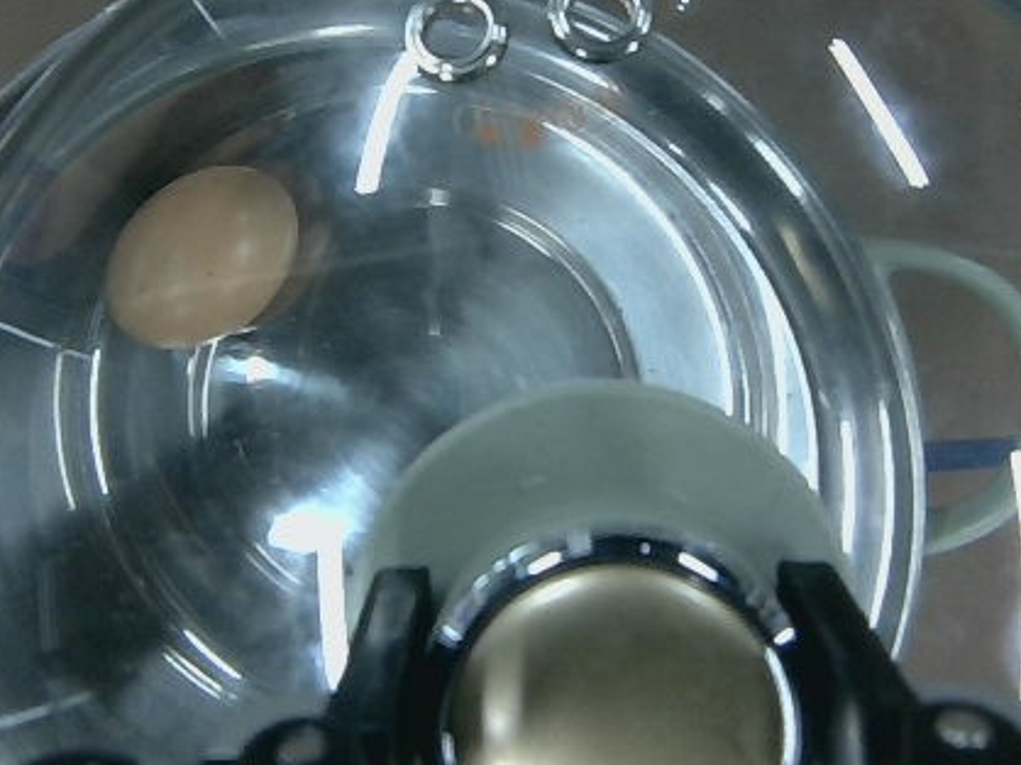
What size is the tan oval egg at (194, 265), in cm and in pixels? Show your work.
Real span ≈ 4.3 cm
Opposite edges: (128, 333), (276, 184)
Span in pixels = sqrt((276 - 128)^2 + (333 - 184)^2) = 210 px
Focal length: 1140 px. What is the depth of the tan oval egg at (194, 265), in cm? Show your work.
Distance = focal length * real span / span in pixels = 1140 * 4.3 / 210 = 23.3 cm
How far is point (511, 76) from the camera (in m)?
0.235
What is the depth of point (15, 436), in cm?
21.0
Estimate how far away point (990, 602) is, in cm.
38.0
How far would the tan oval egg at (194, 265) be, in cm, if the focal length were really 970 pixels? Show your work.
Distance = focal length * real span / span in pixels = 970 * 4.3 / 210 = 19.9 cm
